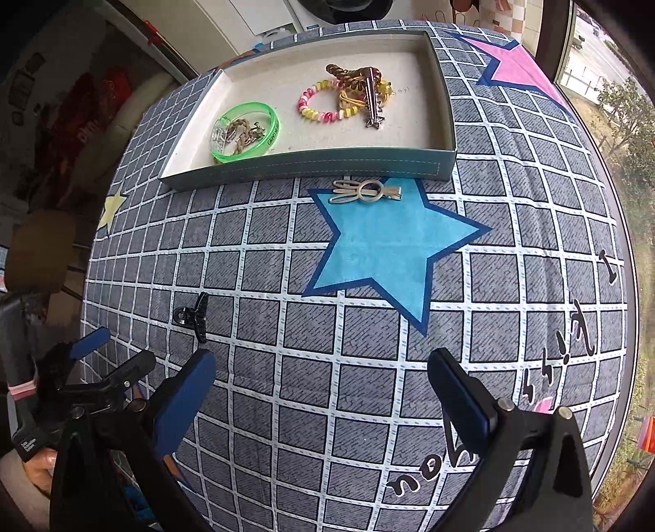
The distance from the camera to the spot at pixel (463, 372) is 3.1 inches.
Of the spot at pixel (346, 451) and the spot at pixel (226, 260), the more distant from the viewpoint is the spot at pixel (226, 260).
Out of the spot at pixel (173, 212) and the spot at pixel (186, 115), closest to the camera is the spot at pixel (173, 212).
The distance from the camera to the spot at pixel (331, 157) is 6.4 inches.
Along the camera's viewing axis, the spot at pixel (224, 279) is 8.0 inches out.
